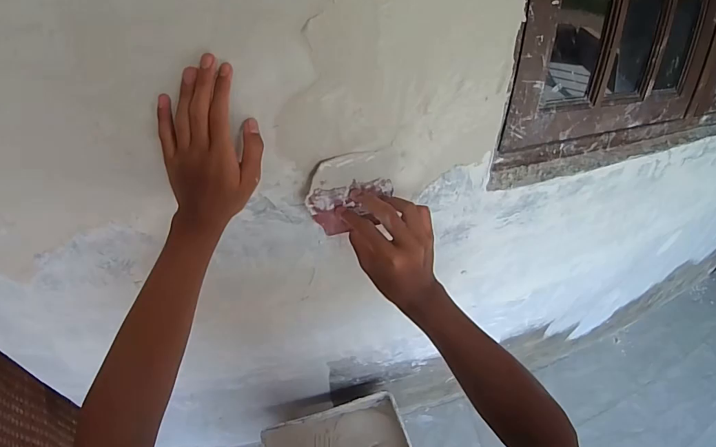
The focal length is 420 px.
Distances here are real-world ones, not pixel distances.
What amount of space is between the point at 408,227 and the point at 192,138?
23.9 centimetres

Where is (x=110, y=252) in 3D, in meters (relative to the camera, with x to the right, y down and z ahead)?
(-0.317, 0.046, 0.480)

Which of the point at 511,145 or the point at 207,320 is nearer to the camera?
the point at 511,145

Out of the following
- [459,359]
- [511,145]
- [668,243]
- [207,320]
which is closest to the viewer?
[459,359]

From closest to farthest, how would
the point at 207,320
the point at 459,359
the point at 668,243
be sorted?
the point at 459,359, the point at 207,320, the point at 668,243

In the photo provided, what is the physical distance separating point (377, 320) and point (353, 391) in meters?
0.415

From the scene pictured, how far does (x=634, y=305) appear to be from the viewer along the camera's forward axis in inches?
57.62

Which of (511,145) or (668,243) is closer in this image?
(511,145)

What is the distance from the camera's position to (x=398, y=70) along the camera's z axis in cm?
39.7

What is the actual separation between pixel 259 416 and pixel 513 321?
2.450 ft

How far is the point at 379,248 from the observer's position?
0.456 m

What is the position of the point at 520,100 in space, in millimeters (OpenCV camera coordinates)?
(219, -154, 512)

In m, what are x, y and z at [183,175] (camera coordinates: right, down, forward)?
(-0.169, -0.045, 0.386)

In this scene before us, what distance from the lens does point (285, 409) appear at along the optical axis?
1.122 m

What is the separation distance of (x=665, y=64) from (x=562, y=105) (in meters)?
0.279

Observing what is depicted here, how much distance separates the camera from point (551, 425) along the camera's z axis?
40.9 centimetres

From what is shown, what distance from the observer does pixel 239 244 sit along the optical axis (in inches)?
20.72

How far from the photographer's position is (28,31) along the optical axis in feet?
0.814

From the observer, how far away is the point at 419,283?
0.457m

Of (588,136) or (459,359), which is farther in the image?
(588,136)

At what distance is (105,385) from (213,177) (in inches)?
8.96

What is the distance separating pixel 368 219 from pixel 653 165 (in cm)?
62.1

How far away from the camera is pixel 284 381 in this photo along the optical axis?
934 millimetres
